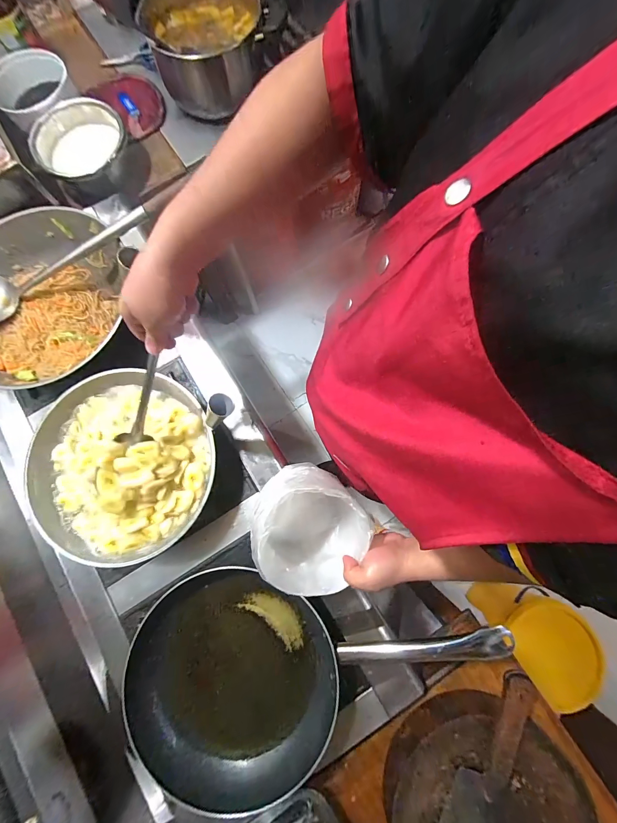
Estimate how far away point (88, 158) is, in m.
0.653
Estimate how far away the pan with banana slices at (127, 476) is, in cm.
49.3
